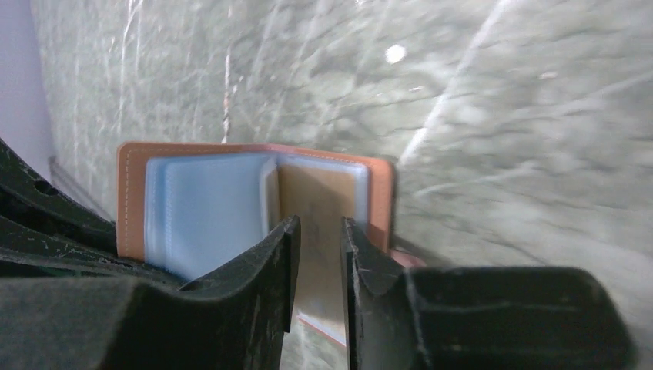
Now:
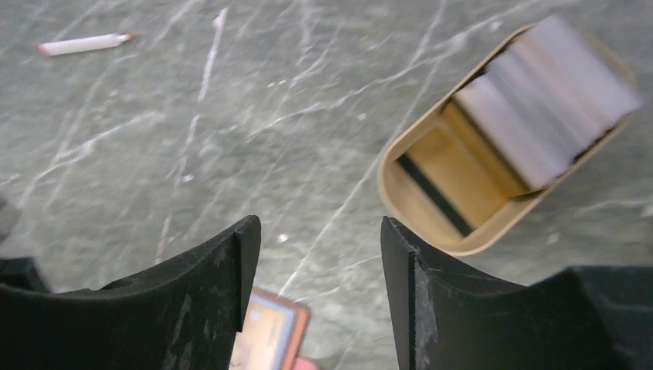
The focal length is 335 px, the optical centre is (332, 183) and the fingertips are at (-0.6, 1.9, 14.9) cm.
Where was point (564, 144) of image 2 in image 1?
out of view
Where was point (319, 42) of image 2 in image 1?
out of view
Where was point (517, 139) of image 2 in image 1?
out of view
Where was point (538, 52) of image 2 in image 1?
out of view
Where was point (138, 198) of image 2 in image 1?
[196, 34]
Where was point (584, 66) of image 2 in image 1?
out of view
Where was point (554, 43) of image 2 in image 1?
out of view
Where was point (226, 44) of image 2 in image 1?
out of view
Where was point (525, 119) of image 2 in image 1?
out of view
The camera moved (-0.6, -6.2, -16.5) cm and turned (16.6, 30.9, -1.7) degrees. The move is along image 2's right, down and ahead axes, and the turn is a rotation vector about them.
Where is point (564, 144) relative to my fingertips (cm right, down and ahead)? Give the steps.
Same point in image 1: out of view, so can't triangulate
Depth by eye ≈ 21.9 cm
Right of the camera ≈ 15.4 cm
Down from the camera ≈ -2.6 cm
From the fingertips = (right, down, depth) − fingertips = (15.4, -2.6, 21.9) − (-0.6, 1.9, 14.9) = (16.0, -4.5, 7.0) cm
Between the fingers? no
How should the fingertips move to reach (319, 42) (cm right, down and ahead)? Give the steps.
Same point in image 1: out of view, so can't triangulate
Depth by eye ≈ 31.7 cm
Right of the camera = (x − centre x) × depth ÷ focal length = (319 − 332) × 31.7 ÷ 335 = -1.2 cm
Down from the camera = (y − centre y) × depth ÷ focal length = (42 − 183) × 31.7 ÷ 335 = -13.3 cm
From the fingertips = (right, down, depth) − fingertips = (-1.2, -13.3, 31.7) − (-0.6, 1.9, 14.9) = (-0.6, -15.2, 16.8) cm
Between the fingers? no
